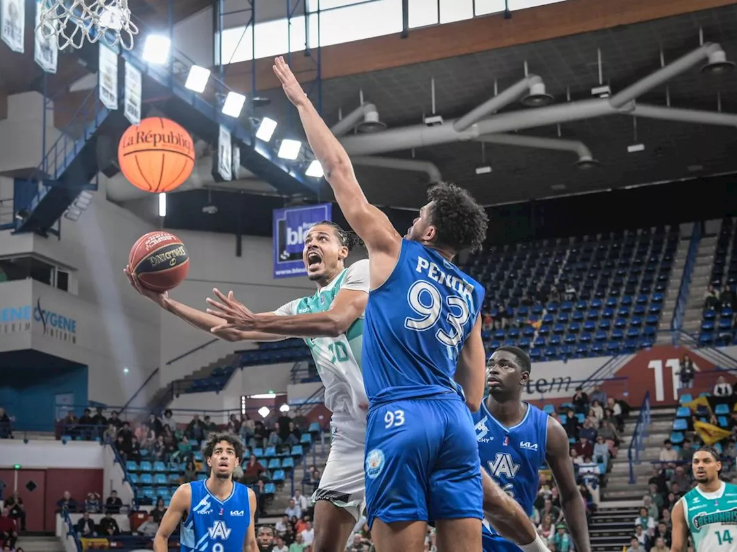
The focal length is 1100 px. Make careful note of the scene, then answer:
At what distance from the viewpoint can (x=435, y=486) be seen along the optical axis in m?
4.71

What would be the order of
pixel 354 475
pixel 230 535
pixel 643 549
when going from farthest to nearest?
pixel 643 549
pixel 230 535
pixel 354 475

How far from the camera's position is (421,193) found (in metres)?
33.4

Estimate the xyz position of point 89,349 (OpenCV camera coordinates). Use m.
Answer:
(-7.52, 1.99, 29.55)

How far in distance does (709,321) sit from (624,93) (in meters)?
7.15

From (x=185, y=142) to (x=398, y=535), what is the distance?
15367 millimetres

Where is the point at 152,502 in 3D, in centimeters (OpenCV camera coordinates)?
(-495, 519, 2514)

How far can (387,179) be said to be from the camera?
31.7 meters

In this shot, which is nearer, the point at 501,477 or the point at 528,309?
the point at 501,477

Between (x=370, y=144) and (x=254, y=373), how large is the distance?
8491 mm

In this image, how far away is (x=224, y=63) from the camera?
1015 inches

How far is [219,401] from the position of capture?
31261 mm

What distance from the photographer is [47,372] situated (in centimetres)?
2989

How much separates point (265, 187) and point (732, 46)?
12629mm

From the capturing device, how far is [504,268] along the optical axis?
1376 inches

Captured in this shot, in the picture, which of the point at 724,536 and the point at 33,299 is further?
the point at 33,299

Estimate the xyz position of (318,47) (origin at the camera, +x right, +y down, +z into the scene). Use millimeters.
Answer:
(-1065, -4869, 23454)

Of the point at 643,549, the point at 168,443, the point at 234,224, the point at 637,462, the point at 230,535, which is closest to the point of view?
the point at 230,535

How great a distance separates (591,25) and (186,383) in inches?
646

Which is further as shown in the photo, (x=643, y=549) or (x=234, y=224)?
(x=234, y=224)

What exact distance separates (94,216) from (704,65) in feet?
52.9

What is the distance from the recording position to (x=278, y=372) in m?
31.9

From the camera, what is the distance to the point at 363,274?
5661 mm
